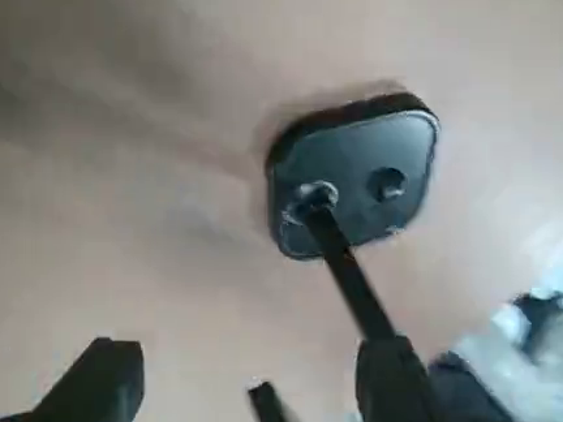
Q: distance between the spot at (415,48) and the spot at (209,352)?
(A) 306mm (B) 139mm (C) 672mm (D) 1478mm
A
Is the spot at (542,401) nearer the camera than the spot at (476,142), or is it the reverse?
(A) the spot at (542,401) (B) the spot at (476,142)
B
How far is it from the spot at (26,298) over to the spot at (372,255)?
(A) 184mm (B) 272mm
B
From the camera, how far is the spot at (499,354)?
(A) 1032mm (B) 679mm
A
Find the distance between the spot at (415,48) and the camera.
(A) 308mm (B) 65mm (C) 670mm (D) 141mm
A
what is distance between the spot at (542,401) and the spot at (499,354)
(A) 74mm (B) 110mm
B
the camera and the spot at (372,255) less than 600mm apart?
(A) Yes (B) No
A
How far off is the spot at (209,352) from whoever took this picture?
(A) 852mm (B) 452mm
B
